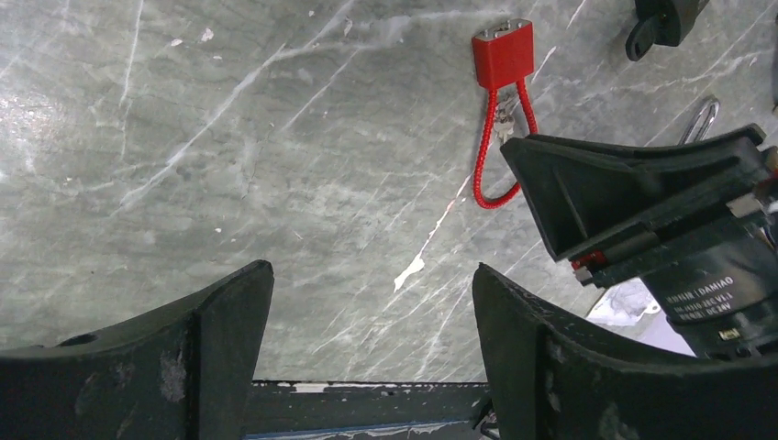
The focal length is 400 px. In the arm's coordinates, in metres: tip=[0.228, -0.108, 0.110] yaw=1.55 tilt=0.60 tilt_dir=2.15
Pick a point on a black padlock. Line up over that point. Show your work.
Black padlock: at (662, 34)
Where the gripper would land: (289, 167)
Offset right in the image ≈ 0.279 m
Offset up in the image ≈ 0.060 m
Image right, in the arm's axes = (cos(yaw), sin(yaw)) = (cos(1.55), sin(1.55)) = (0.021, 1.000)
Image up, in the arm's axes = (-sin(yaw), cos(yaw)) = (-1.000, 0.021)
Move = offset right × image right + offset up × image up = 0.279 × (0.021, 1.000) + 0.060 × (-1.000, 0.021) = (-0.054, 0.280) m
Goal = tip + move = (0.228, -0.108) + (-0.054, 0.280) = (0.174, 0.172) m
Distance to move = √((-0.054)² + 0.280²) = 0.285 m
Already lined up (within 0.02 m)? 0.285 ≥ 0.02, so no
